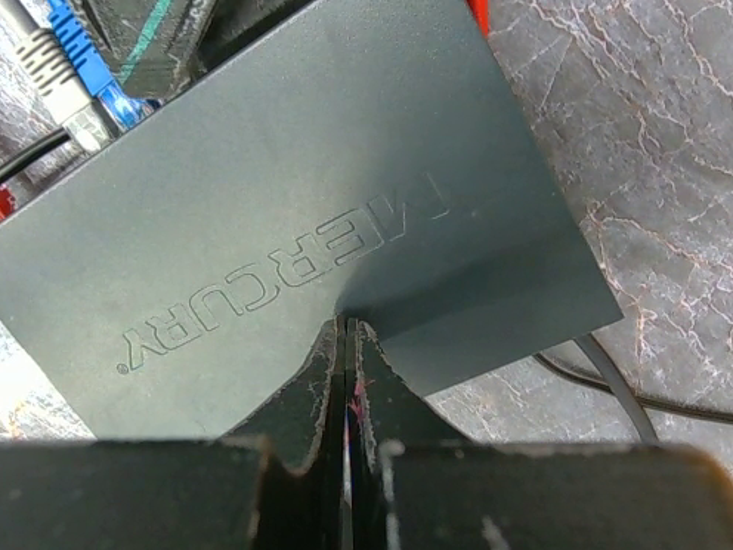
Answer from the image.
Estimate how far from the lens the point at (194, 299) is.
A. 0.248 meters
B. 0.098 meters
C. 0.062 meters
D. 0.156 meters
D
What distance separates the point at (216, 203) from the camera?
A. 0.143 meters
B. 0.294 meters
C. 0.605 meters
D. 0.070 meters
A
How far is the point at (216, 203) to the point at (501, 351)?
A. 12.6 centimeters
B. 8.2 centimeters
B
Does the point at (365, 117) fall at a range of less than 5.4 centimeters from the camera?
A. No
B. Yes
A
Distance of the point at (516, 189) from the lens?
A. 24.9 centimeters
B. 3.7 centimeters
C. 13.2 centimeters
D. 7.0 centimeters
C
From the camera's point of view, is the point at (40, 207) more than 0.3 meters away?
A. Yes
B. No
B
